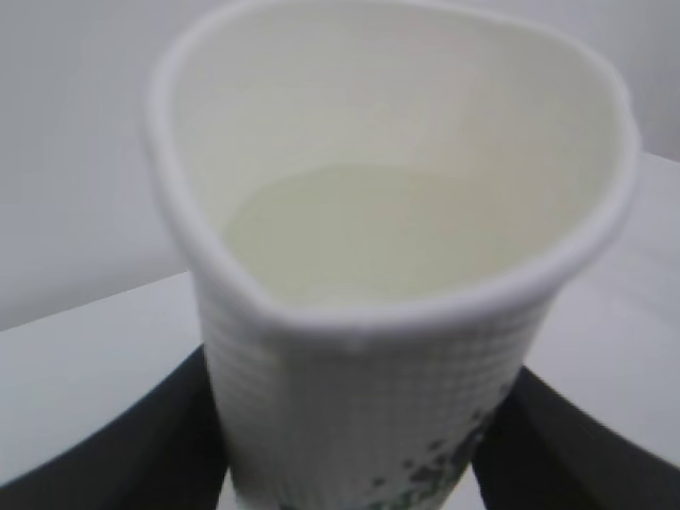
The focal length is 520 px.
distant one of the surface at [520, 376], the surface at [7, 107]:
the surface at [7, 107]
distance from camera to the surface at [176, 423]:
8.2 cm
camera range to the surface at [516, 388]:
9.3 cm
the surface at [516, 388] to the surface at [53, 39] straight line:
19.5 cm
